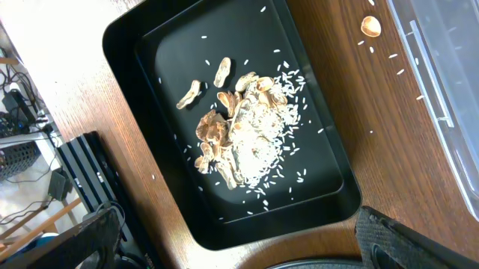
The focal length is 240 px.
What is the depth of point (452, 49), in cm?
21.4
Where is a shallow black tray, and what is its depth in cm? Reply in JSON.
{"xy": [150, 89], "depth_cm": 29.0}
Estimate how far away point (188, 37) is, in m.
0.267
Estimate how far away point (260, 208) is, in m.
0.294
